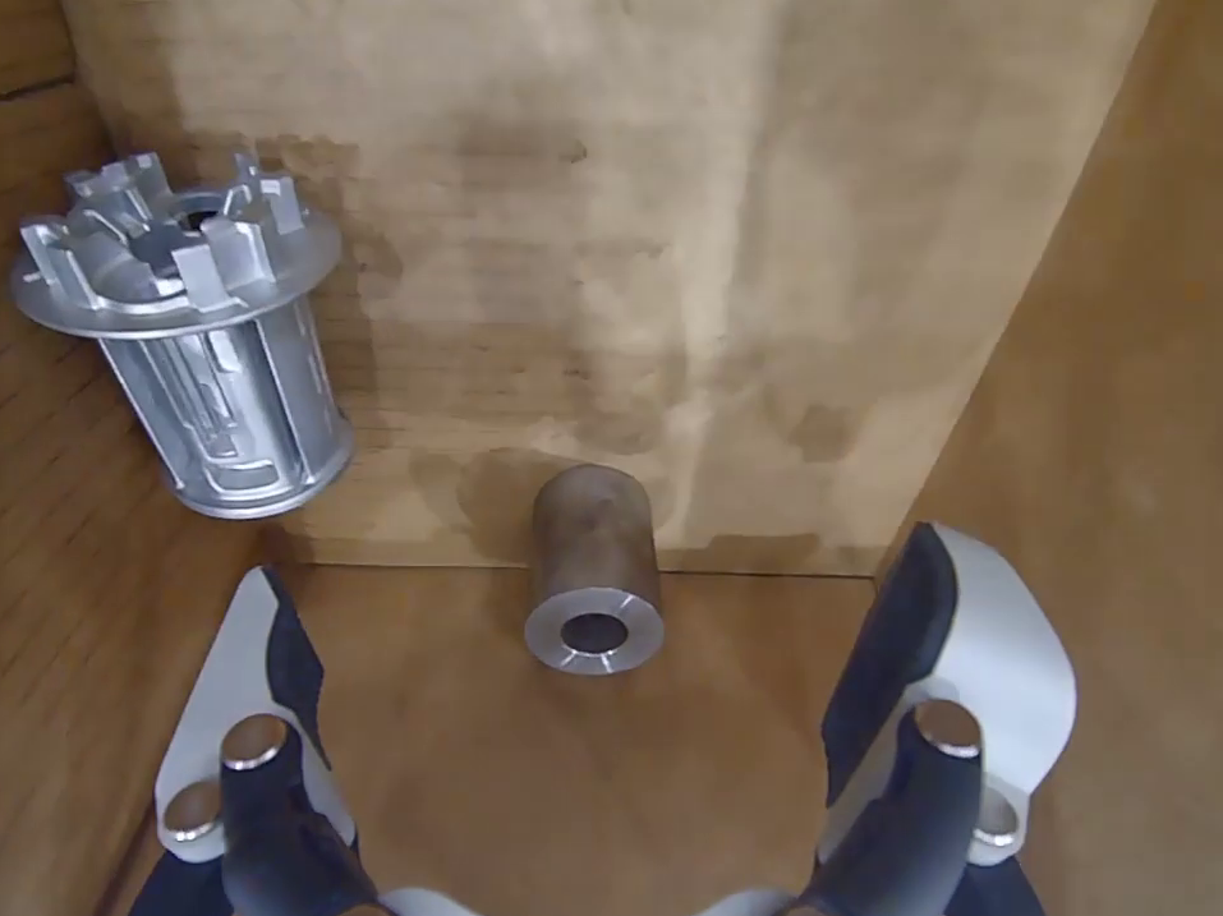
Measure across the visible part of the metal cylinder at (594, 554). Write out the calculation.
Real span ≈ 7.4 cm
Edges: (594, 465), (594, 673)
Span in the image = 673 - 465 = 208 px
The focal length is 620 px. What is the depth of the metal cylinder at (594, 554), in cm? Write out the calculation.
Distance = focal length × real span / span in the image = 620 × 7.4 / 208 = 22.1 cm
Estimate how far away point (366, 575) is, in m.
0.258
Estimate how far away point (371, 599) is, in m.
0.251
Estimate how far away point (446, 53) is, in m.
0.139
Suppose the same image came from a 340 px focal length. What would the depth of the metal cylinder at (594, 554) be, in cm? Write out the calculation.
Distance = focal length × real span / span in the image = 340 × 7.4 / 208 = 12.1 cm
